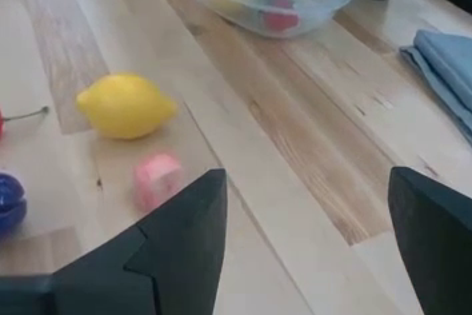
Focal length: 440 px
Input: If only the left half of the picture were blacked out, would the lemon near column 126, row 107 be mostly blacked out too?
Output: yes
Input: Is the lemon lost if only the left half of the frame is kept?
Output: no
